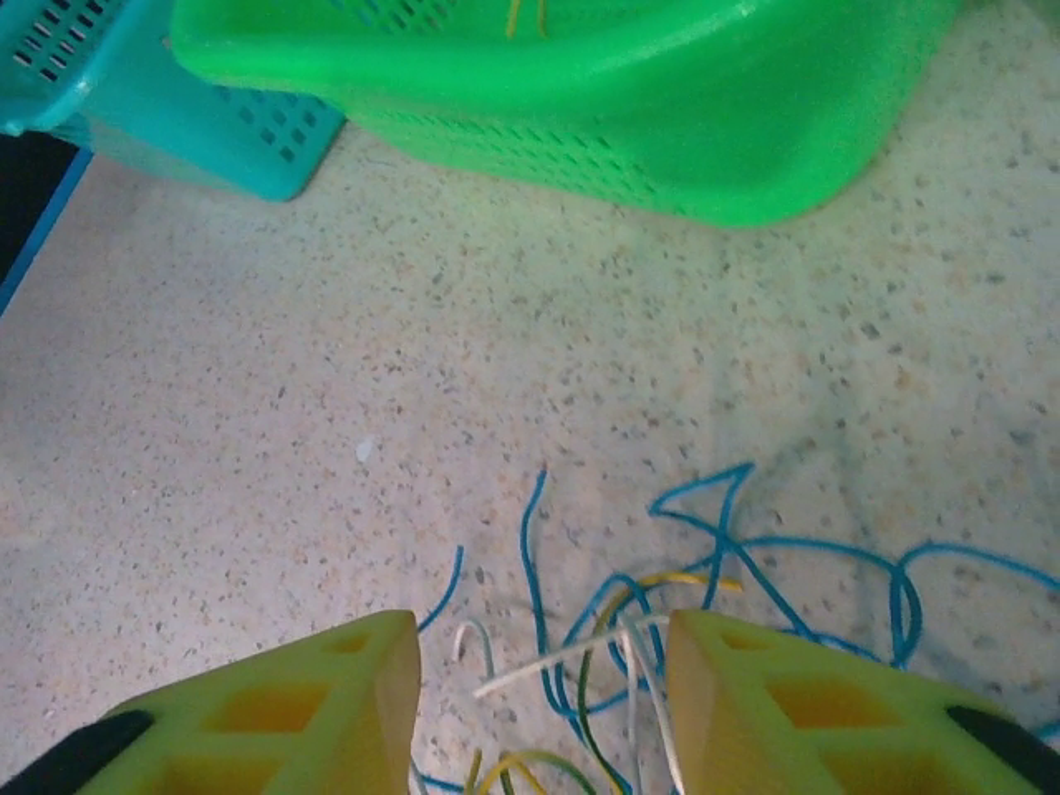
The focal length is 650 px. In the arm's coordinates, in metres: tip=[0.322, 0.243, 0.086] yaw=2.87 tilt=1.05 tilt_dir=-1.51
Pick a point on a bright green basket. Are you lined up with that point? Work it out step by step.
Bright green basket: at (722, 111)
Going straight down, the gripper lands at: (698, 685)
Gap right in the image ≈ 0.039 m
Gap up in the image ≈ 0.095 m
Image right, in the arm's axes = (cos(yaw), sin(yaw)) = (cos(2.87), sin(2.87)) = (-0.963, 0.268)
Image up, in the arm's axes = (-sin(yaw), cos(yaw)) = (-0.268, -0.963)
Move = gap right * image right + gap up * image up = 0.039 * (-0.963, 0.268) + 0.095 * (-0.268, -0.963) = (-0.063, -0.081) m
New position = tip + move = (0.322, 0.243) + (-0.063, -0.081) = (0.259, 0.162) m
Distance to move = sqrt((-0.063)^2 + (-0.081)^2) = 0.103 m
Lined up (within 0.02 m)? 0.103 >= 0.02, so no
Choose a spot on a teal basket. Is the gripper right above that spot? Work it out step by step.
Teal basket: at (93, 78)
Going straight down, the gripper lands at: (698, 685)
Gap right in the image ≈ -0.156 m
Gap up in the image ≈ 0.194 m
Image right, in the arm's axes = (cos(yaw), sin(yaw)) = (cos(2.87), sin(2.87)) = (-0.963, 0.268)
Image up, in the arm's axes = (-sin(yaw), cos(yaw)) = (-0.268, -0.963)
Move = gap right * image right + gap up * image up = -0.156 * (-0.963, 0.268) + 0.194 * (-0.268, -0.963) = (0.098, -0.229) m
New position = tip + move = (0.322, 0.243) + (0.098, -0.229) = (0.420, 0.014) m
Distance to move = sqrt(0.098^2 + (-0.229)^2) = 0.249 m
Lined up (within 0.02 m)? 0.249 >= 0.02, so no
